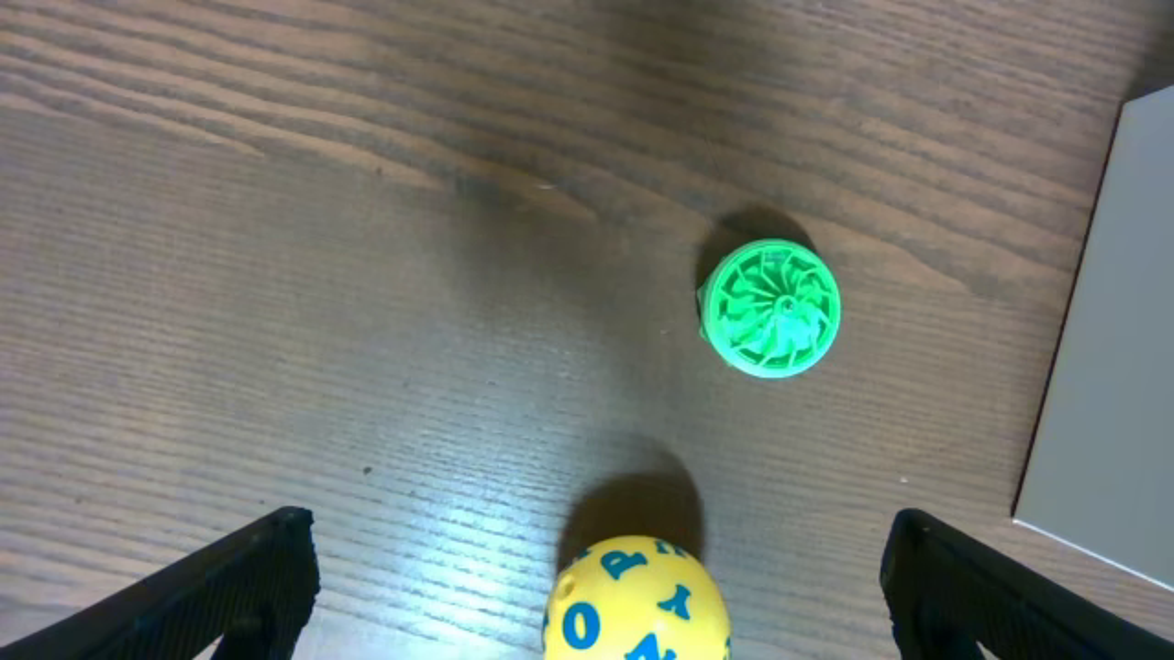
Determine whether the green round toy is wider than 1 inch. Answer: Yes.
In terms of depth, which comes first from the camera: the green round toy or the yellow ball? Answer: The yellow ball.
